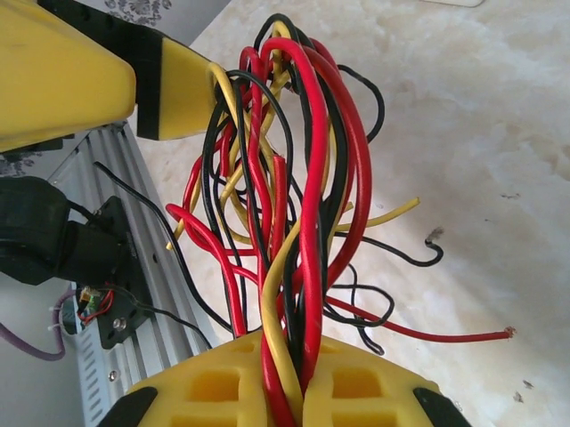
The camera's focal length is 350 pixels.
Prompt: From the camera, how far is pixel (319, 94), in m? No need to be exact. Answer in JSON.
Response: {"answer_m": 0.07}

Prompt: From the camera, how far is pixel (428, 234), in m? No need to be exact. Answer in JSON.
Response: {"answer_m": 0.24}

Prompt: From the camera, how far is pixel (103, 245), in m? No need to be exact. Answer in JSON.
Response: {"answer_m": 0.38}

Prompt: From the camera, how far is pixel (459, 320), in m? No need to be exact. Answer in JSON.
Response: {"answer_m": 0.21}

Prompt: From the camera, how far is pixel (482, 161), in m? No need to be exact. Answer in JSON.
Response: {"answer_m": 0.24}

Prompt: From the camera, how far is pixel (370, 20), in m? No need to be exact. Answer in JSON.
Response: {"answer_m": 0.35}

